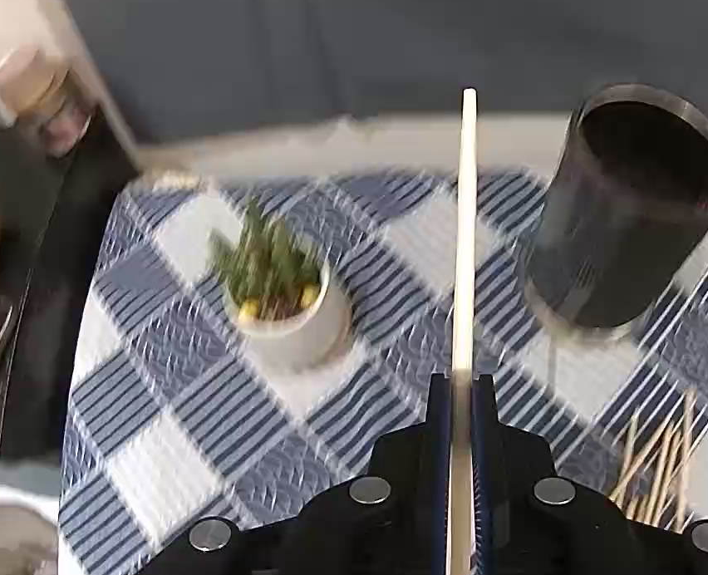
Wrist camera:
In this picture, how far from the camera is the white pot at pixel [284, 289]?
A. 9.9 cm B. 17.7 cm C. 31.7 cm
C
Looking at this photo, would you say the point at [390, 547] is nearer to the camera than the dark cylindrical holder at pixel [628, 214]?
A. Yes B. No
A
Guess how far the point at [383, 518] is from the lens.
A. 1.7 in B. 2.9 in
B
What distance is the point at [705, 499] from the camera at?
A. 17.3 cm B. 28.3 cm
B
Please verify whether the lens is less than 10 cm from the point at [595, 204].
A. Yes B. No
B
